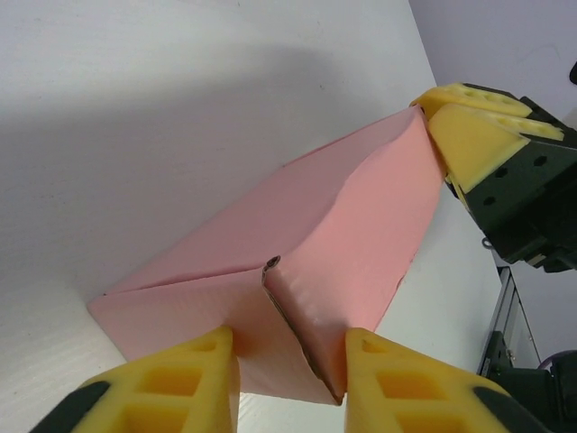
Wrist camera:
move to the paper box located at (303, 262) in tool frame	Right by 2 mm, up by 26 mm, forward by 2 mm
